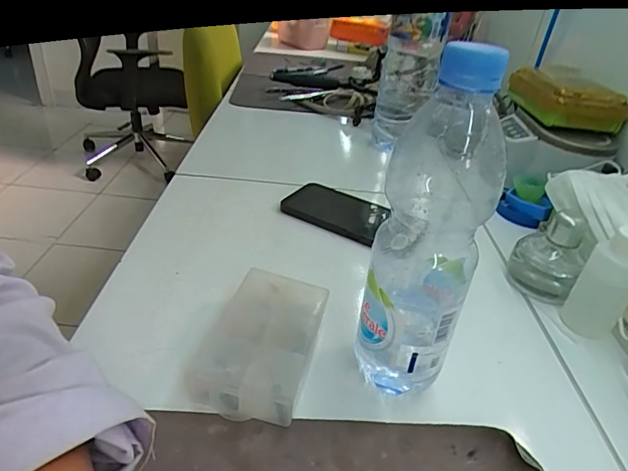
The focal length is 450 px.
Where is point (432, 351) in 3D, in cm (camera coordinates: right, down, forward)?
(7.9, 7.7, 30.1)

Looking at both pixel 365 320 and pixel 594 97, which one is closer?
pixel 365 320

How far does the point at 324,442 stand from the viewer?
11.74 inches

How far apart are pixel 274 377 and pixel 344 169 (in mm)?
818

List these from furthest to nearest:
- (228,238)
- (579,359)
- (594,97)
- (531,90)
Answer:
(531,90)
(594,97)
(228,238)
(579,359)

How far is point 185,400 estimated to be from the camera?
31.0 cm

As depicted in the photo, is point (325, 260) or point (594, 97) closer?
point (325, 260)

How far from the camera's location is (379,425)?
0.311 metres

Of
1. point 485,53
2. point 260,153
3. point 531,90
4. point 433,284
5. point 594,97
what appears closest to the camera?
point 485,53

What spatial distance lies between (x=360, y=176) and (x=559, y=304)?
670 mm

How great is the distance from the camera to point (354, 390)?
33.7cm

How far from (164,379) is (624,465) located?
32.6cm

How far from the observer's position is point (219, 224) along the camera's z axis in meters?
0.531

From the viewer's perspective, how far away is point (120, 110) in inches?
90.67

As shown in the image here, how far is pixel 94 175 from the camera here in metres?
2.294

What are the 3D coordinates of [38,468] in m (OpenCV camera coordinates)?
(-0.116, 0.098, 0.190)

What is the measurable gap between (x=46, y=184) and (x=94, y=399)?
7.828ft

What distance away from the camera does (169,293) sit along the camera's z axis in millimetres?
410

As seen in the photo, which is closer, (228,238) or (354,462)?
(354,462)

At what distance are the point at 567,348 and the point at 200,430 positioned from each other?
1.041ft

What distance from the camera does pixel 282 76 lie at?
3.512 ft

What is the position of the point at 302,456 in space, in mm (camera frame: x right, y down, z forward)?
(-8, 141, 288)

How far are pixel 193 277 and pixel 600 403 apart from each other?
14.23 inches
